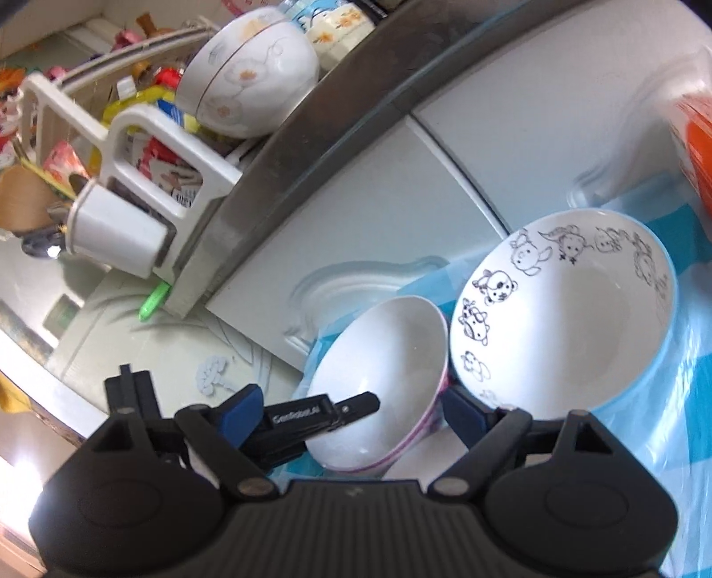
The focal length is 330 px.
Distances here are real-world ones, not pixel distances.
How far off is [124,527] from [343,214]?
0.837 ft

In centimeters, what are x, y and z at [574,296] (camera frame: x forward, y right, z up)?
(16.1, 12.6, 0.8)

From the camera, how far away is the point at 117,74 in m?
0.273

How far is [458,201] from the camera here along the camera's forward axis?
0.226m

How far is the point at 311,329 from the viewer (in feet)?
1.329

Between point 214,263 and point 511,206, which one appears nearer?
point 511,206

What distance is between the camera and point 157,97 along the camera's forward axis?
23.1 cm

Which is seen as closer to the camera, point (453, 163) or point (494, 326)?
point (494, 326)

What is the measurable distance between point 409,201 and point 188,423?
214mm

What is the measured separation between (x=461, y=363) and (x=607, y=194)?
0.563 ft

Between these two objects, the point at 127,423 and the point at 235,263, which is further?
the point at 235,263

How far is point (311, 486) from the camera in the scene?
0.058 metres

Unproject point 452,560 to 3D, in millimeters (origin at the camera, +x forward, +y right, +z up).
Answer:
(38, 15, -38)

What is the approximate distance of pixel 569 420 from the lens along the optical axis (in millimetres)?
76

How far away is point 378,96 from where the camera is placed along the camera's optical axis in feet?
0.533

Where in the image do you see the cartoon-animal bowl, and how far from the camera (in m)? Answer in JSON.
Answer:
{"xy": [574, 311], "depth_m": 0.159}

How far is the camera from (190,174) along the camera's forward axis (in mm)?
263

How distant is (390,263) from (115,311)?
41.7 cm
